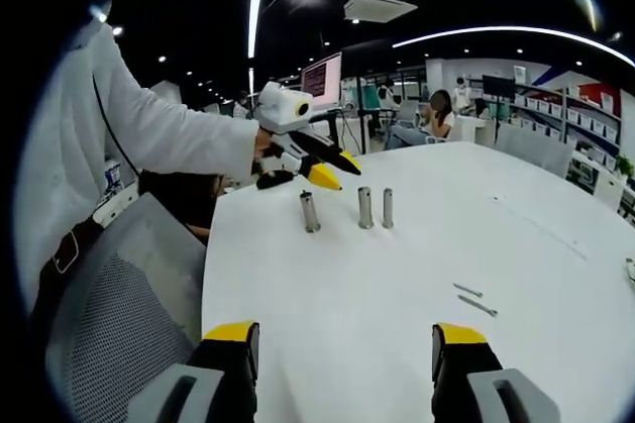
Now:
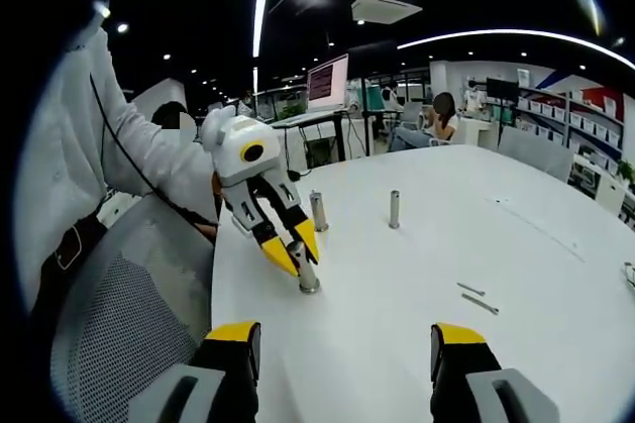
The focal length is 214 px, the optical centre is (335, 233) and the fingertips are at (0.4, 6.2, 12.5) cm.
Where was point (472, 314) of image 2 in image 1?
[468, 316]
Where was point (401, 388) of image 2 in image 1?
[400, 388]
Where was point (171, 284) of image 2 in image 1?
[166, 285]
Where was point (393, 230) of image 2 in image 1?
[386, 230]
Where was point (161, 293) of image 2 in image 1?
[156, 294]
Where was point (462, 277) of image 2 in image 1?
[458, 277]
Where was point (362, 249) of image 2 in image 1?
[355, 249]
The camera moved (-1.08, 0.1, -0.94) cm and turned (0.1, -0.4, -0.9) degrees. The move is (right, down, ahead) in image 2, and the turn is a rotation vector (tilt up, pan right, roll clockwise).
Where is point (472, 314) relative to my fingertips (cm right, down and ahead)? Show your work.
Same point in image 1: (468, 316)
Lens distortion: too large to triangulate
Depth by eye ≈ 18.8 cm
Right of the camera ≈ 15.1 cm
Down from the camera ≈ 8.9 cm
From the fingertips = (right, down, depth) - fingertips = (15.1, 8.9, 18.8) - (0.4, 6.2, 12.5) = (14.7, 2.7, 6.3) cm
Between the fingers? no
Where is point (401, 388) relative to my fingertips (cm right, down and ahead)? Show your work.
Same point in image 1: (400, 388)
Lens distortion: too large to triangulate
Depth by eye ≈ 14.2 cm
Right of the camera ≈ 5.7 cm
Down from the camera ≈ 13.3 cm
From the fingertips = (right, down, depth) - fingertips = (5.7, 13.3, 14.2) - (0.4, 6.2, 12.5) = (5.3, 7.1, 1.7) cm
Between the fingers? no
